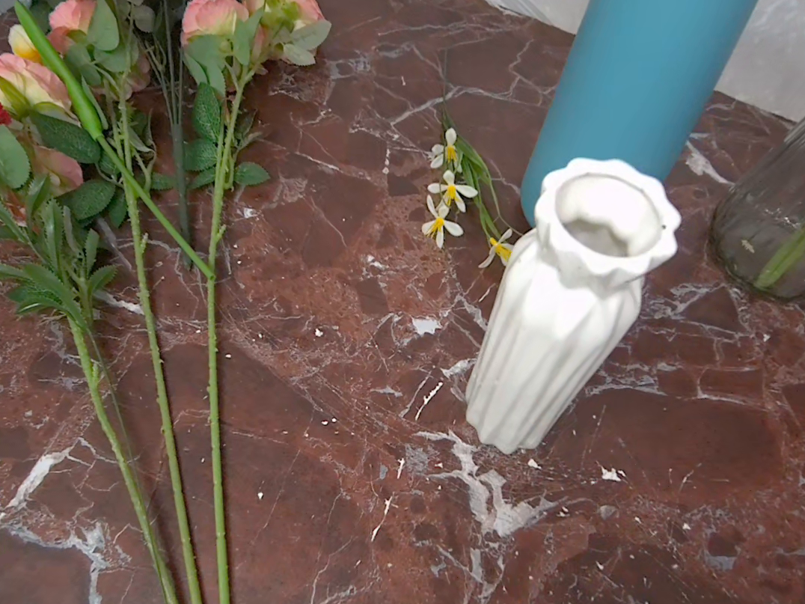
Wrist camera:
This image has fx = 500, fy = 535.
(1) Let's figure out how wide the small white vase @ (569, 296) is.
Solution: I'd estimate 5.5 centimeters.
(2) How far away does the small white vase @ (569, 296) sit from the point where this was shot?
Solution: Somewhere near 19.5 centimeters.
